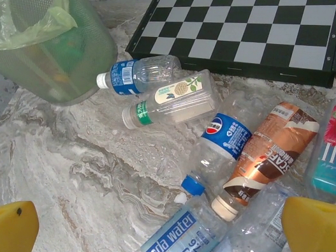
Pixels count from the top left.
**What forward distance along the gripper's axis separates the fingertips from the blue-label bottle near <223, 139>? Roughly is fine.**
21 centimeters more.

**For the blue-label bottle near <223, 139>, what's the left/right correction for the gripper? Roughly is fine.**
Just about 9 centimeters right.

